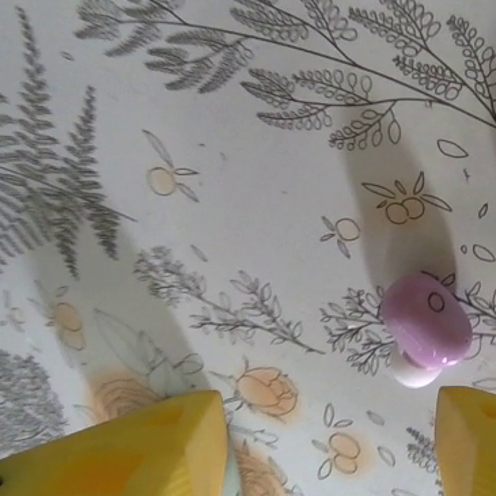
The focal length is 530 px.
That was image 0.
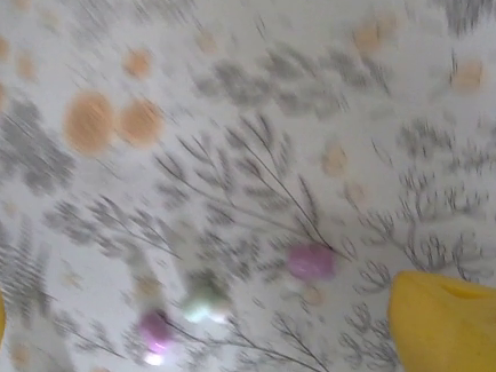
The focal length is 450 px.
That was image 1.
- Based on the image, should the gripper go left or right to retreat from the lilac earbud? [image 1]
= right
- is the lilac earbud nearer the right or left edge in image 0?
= right
